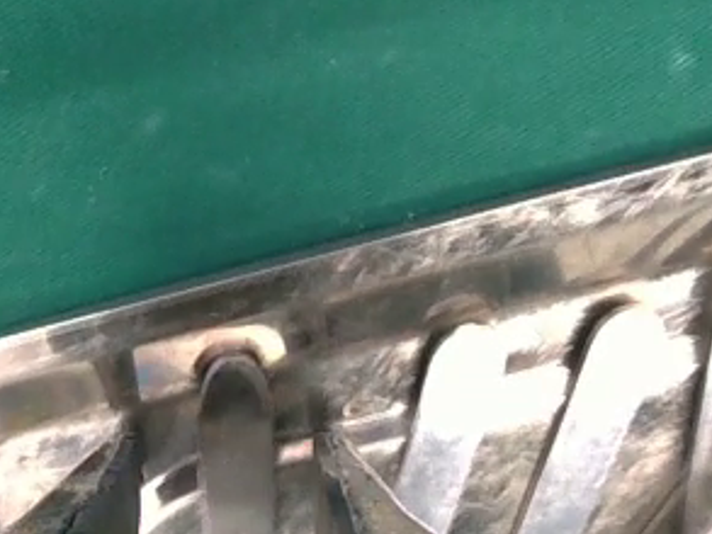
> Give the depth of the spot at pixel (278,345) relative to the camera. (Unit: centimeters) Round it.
14 centimeters
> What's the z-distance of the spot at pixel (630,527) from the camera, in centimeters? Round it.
16 centimeters
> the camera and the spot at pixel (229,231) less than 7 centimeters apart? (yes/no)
no
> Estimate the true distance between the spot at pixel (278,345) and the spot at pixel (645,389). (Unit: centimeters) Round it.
6 centimeters
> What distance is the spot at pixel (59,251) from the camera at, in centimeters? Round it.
13 centimeters
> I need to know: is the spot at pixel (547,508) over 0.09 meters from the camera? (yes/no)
yes
